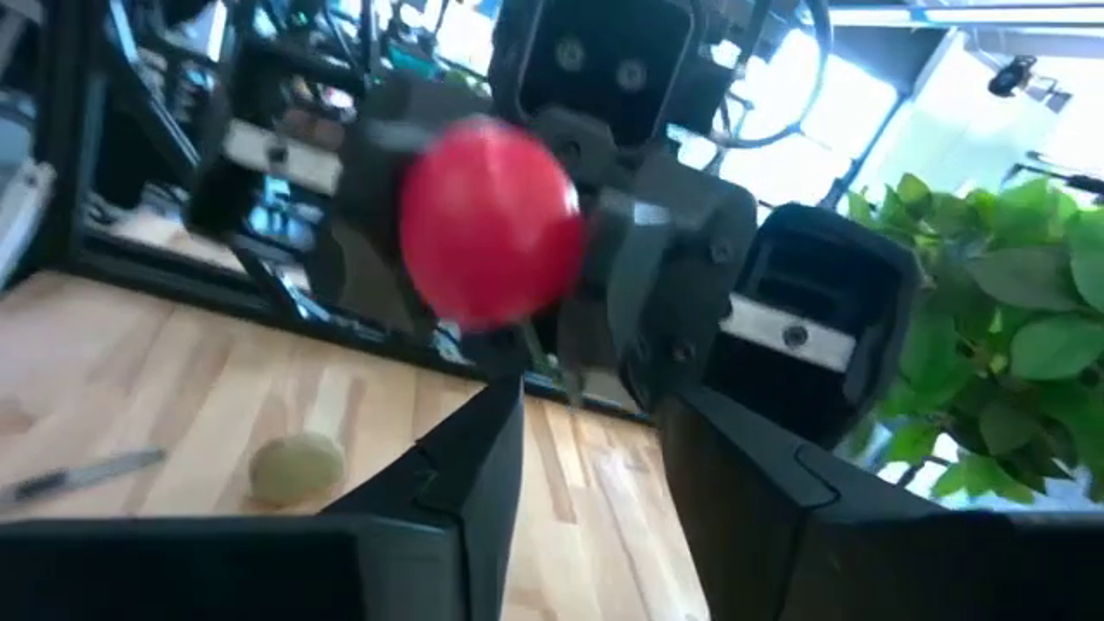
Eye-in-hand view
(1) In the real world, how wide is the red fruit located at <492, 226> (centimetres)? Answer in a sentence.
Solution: A grasp on the red fruit located at <492, 226> requires a jaw opening of about 2.6 centimetres.
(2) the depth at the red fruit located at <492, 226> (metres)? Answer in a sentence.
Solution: The z-distance from the camera to the red fruit located at <492, 226> is 0.072 metres.
